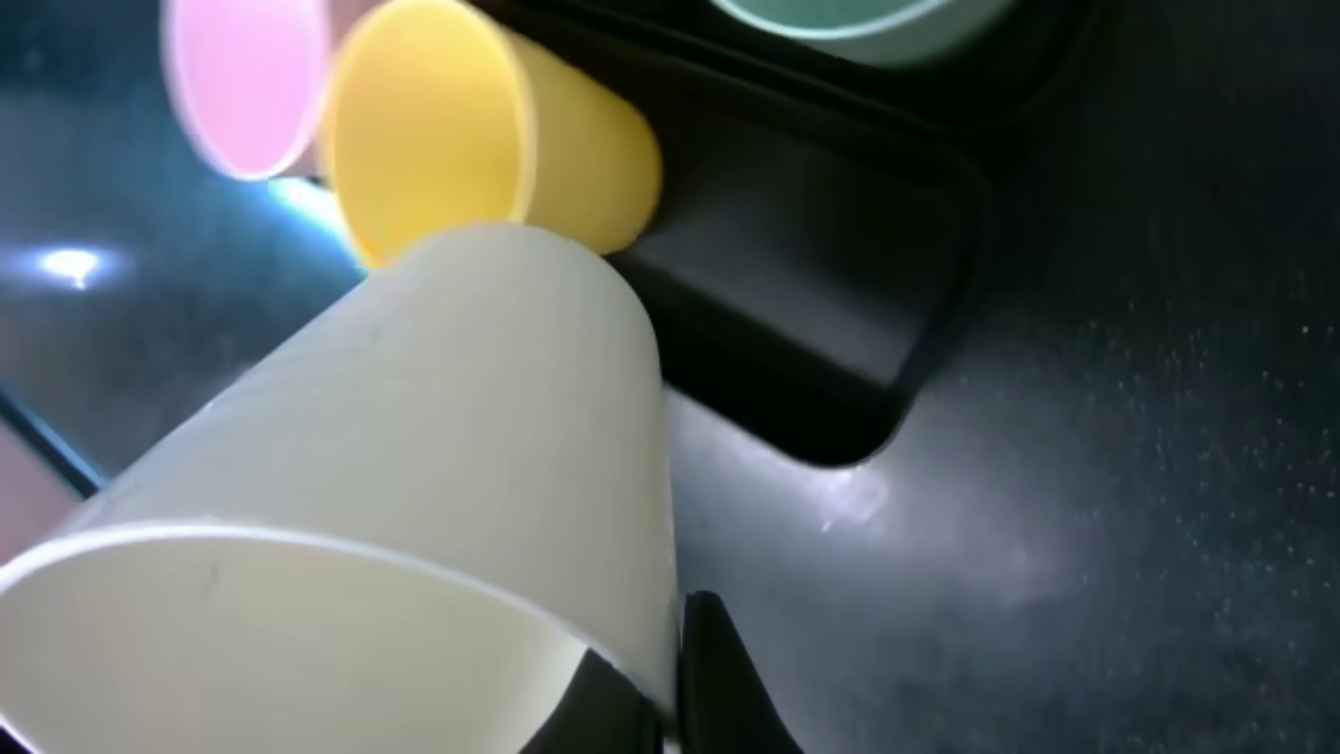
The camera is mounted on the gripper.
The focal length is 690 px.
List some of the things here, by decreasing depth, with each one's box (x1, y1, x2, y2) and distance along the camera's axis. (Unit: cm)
- black plastic tray: [494, 4, 992, 465]; 22.0 cm
- yellow cup: [320, 0, 662, 268]; 19.7 cm
- black plastic tray: [523, 0, 1110, 136]; 18.6 cm

